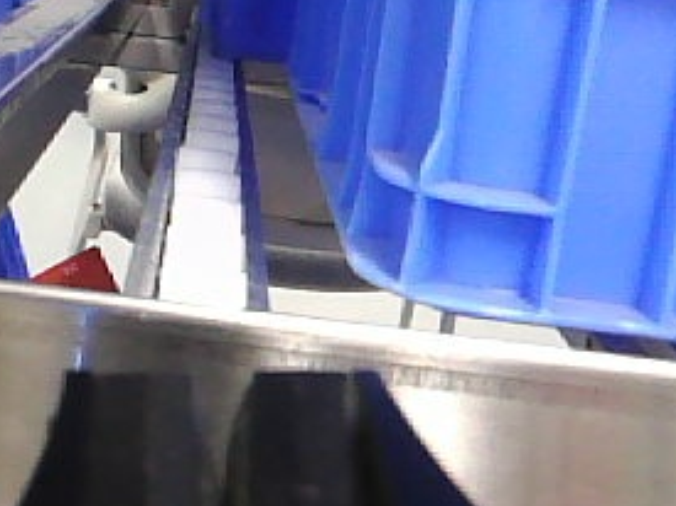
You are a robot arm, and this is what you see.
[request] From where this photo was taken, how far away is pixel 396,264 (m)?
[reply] 0.294 m
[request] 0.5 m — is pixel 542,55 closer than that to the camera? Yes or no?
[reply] yes
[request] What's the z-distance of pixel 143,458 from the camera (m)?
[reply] 0.094 m
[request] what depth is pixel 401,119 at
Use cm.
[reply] 30.4 cm
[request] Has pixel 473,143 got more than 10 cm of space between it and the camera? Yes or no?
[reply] yes
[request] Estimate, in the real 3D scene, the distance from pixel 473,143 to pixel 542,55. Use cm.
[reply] 2.5 cm
